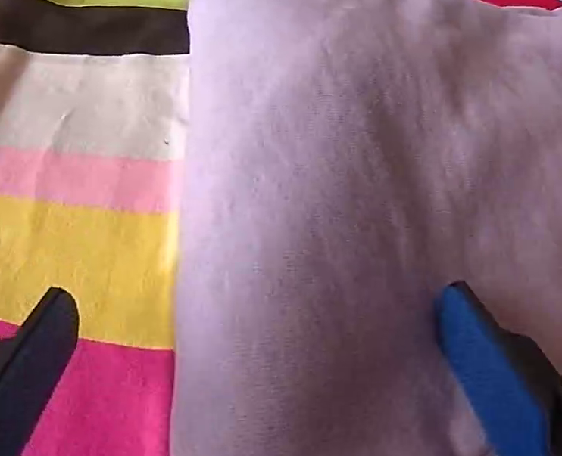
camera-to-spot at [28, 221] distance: 15 centimetres
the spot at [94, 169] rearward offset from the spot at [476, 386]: 7 centimetres
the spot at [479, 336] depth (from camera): 10 centimetres
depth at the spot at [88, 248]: 14 centimetres
